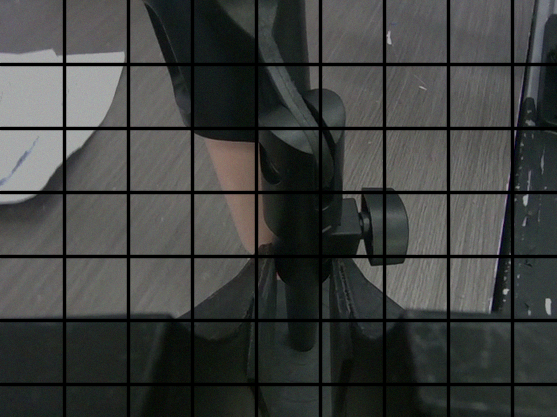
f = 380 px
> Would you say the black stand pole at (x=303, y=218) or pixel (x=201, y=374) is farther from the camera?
black stand pole at (x=303, y=218)
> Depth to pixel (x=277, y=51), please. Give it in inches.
3.8
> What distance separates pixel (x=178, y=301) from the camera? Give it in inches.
10.4
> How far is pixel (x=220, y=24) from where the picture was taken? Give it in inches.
3.6
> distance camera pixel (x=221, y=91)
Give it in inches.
4.0
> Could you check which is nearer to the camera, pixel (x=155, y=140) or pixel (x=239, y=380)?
pixel (x=239, y=380)
